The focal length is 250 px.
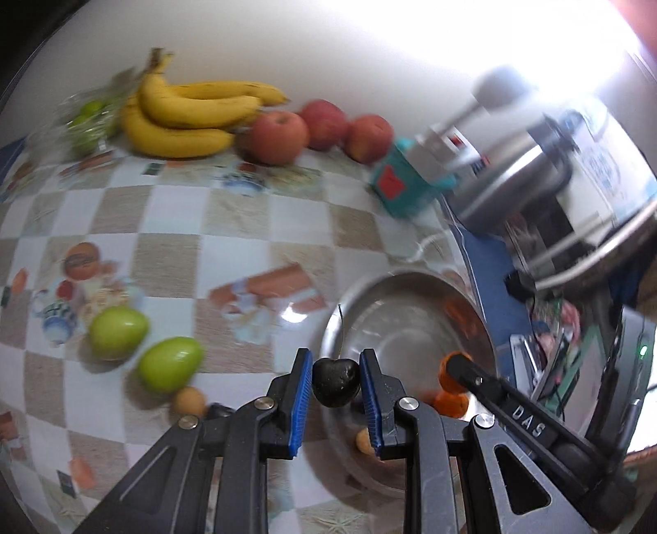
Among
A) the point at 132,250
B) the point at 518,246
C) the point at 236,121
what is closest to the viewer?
the point at 132,250

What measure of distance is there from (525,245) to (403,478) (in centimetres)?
59.3

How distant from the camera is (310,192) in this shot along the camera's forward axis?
0.283 metres

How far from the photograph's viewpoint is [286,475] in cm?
16.1

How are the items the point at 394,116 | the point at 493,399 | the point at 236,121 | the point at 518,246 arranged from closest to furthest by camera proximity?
1. the point at 493,399
2. the point at 236,121
3. the point at 394,116
4. the point at 518,246

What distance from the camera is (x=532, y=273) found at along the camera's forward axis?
0.462m

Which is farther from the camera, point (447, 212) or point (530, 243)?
point (530, 243)

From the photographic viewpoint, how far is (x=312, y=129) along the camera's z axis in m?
0.288

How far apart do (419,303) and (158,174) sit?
13.13 inches

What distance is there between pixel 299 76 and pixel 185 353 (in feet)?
1.277

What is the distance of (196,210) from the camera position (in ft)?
0.707

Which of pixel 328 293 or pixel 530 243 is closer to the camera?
pixel 328 293

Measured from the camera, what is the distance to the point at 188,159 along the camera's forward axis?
0.770 feet

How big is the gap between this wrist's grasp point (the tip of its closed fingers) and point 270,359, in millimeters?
87

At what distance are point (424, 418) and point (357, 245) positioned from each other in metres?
0.229

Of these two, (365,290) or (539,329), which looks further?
(539,329)

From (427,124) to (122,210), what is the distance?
0.505 meters

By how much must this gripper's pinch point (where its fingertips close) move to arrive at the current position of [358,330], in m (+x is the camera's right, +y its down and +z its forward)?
(0.025, 0.004, 0.105)

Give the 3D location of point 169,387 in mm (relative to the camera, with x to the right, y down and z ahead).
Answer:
(-110, 66, 135)

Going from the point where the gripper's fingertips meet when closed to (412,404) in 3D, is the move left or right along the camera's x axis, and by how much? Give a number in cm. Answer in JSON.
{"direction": "right", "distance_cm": 2.7}

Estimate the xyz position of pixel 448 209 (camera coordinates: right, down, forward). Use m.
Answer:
(0.210, -0.145, 0.407)

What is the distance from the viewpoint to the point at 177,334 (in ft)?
0.567

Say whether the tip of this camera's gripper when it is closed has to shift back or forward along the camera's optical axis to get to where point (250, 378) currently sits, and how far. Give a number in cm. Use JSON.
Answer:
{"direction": "forward", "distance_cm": 5.4}

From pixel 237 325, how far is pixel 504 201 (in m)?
0.443

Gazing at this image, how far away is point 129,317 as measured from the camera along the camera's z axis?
0.450 ft

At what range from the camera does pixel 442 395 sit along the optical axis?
224 mm

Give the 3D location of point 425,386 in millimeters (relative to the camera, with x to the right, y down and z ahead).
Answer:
(99, 104, 245)
